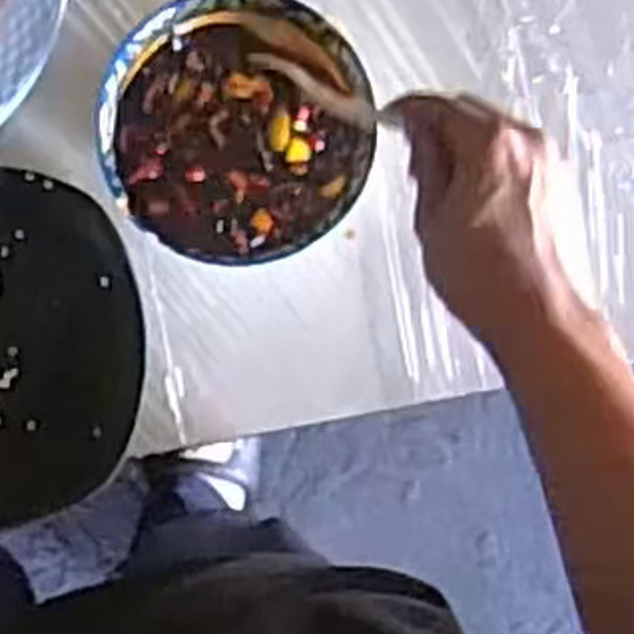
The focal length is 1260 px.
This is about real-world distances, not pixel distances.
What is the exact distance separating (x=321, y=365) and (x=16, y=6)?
0.841ft

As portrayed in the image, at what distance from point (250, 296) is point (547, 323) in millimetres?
182

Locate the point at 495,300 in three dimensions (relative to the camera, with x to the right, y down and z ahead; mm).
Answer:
(82, -8, 587)

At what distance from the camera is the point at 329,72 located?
0.683 metres

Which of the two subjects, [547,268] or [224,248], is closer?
[547,268]

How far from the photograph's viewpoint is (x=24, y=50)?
67.1cm

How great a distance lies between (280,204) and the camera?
26.89 inches

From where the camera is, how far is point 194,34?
674 mm

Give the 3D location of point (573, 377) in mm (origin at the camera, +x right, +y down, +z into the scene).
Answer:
(112, 26, 562)

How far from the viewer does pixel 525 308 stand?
57.4 centimetres

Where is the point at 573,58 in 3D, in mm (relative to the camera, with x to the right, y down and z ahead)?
(152, -153, 743)

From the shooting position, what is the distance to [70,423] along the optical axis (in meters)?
0.709

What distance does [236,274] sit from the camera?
68.1cm

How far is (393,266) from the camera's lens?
0.735 meters

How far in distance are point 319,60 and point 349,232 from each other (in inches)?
4.09

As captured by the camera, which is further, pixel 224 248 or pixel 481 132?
pixel 224 248

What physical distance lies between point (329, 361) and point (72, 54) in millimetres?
220

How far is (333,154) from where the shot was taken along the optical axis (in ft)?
2.246

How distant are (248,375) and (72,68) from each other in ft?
0.634

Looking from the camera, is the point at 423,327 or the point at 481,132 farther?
the point at 423,327

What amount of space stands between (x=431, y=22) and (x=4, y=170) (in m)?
0.261
